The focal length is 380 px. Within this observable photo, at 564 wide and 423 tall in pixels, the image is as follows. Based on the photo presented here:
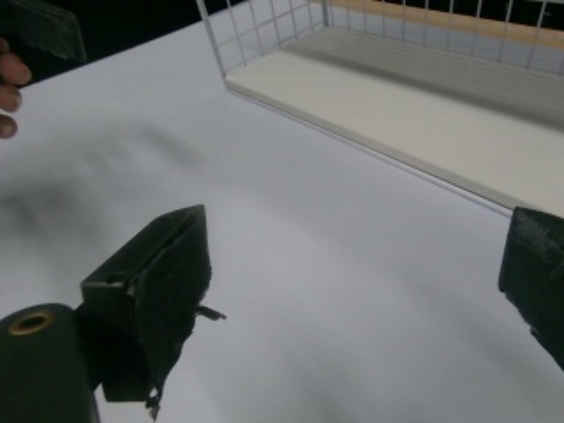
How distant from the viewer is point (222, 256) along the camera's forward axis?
0.241 m

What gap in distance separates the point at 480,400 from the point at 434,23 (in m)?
0.425

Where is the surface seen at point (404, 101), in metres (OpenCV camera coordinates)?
(0.100, -0.090, 0.304)

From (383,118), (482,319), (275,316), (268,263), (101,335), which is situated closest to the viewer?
(101,335)

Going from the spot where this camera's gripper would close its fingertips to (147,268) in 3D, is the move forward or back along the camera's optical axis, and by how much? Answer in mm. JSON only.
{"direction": "back", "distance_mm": 41}

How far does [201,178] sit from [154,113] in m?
0.134

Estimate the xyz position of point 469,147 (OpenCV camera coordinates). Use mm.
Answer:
(127, -44, 249)

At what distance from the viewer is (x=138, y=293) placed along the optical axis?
6.6 cm

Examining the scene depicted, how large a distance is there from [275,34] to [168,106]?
0.611 feet

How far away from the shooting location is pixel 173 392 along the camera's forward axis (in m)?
0.185

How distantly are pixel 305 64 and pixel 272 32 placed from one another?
14.6cm

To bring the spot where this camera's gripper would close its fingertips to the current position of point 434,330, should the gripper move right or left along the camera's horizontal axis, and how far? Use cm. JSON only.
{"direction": "right", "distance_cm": 5.5}

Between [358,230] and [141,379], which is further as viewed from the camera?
[358,230]

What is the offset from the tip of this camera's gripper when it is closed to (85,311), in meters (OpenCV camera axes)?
(-0.052, 0.010, -0.044)

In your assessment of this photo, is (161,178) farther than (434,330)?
Yes

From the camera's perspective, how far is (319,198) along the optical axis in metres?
0.262

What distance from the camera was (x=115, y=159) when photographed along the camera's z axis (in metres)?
0.345

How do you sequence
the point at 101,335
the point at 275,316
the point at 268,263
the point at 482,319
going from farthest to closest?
the point at 268,263
the point at 275,316
the point at 482,319
the point at 101,335

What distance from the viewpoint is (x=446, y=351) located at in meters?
0.171

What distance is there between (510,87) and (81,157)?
37.0 centimetres

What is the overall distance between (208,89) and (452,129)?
0.259 meters

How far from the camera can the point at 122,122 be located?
0.393 meters

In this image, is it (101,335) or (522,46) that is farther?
(522,46)

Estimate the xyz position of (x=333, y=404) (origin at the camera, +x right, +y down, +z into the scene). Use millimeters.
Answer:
(23, 84, 165)

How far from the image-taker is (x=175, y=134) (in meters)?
0.357

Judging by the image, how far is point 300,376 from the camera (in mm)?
177

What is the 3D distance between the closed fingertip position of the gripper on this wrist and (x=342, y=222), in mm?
132
